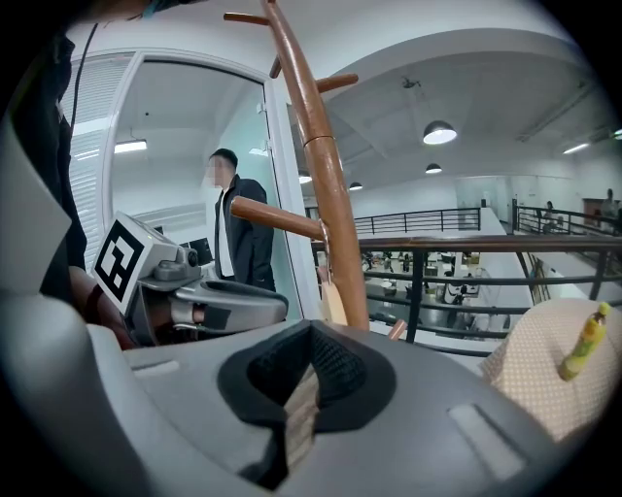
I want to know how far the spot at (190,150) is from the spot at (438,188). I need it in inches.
326.2
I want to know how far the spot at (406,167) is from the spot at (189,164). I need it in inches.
278.1
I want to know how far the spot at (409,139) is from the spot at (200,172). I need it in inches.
243.1
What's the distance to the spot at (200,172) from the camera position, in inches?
114.6
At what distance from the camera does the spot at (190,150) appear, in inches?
97.5
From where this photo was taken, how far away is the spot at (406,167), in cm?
474.5
